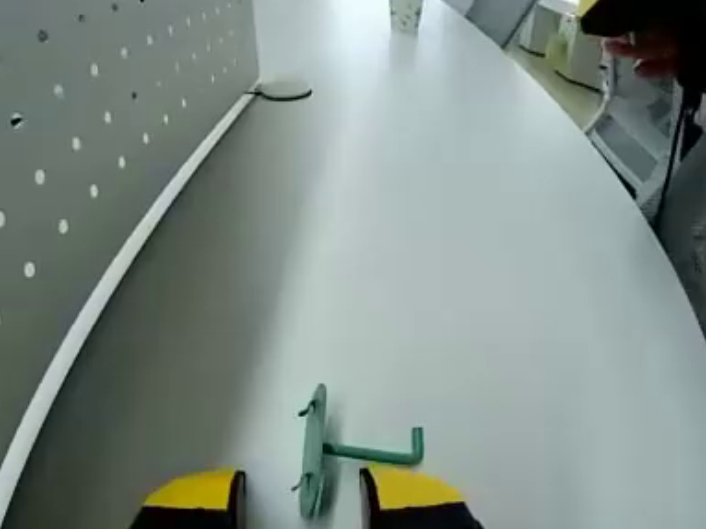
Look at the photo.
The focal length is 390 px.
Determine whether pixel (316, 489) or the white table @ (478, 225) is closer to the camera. Pixel (316, 489), it seems.
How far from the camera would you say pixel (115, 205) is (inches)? The camera is 6.5 in from pixel (115, 205).
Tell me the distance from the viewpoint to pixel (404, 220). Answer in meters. About 0.220 m.
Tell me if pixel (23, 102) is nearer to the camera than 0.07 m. no
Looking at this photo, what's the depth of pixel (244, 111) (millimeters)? 326 mm, roughly.
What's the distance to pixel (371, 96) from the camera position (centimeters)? It's about 36.0 cm away.
